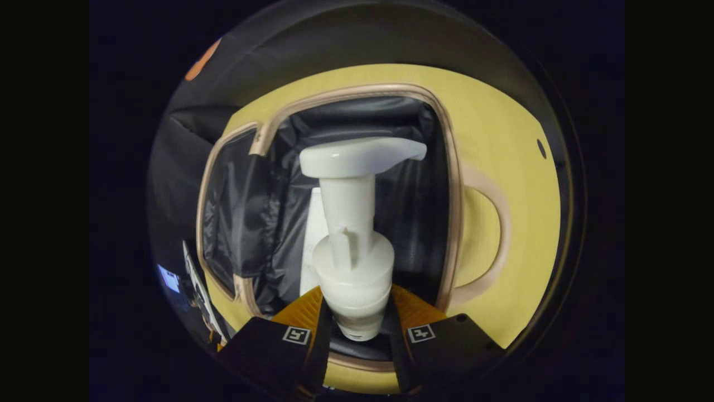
Is it the spot at (345, 262) or the spot at (487, 228) that's farther from the camera?
=> The spot at (487, 228).
Which one's nearer, the spot at (405, 110) or the spot at (316, 114)?
=> The spot at (405, 110).
Which is the more faraway one, the spot at (406, 348) or the spot at (492, 152)?
=> The spot at (492, 152).
What's the camera depth reading for the spot at (294, 108)? Report lengths in centimeters.
=> Approx. 22.4 cm.
